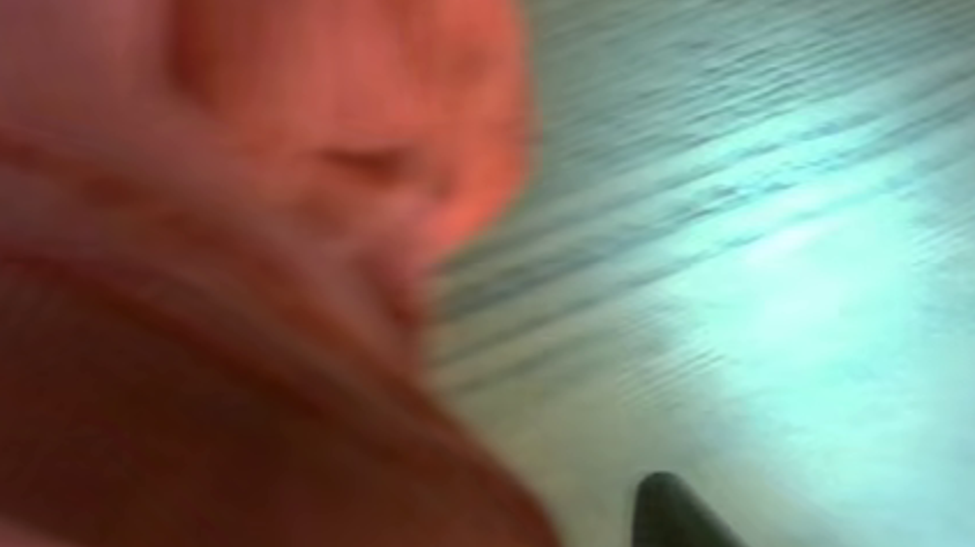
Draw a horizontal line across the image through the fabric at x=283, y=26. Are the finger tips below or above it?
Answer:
Below
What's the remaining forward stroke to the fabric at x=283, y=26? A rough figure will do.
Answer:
Around 45mm
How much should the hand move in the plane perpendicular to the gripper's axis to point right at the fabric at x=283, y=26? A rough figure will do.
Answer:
Left by 39mm, up by 52mm
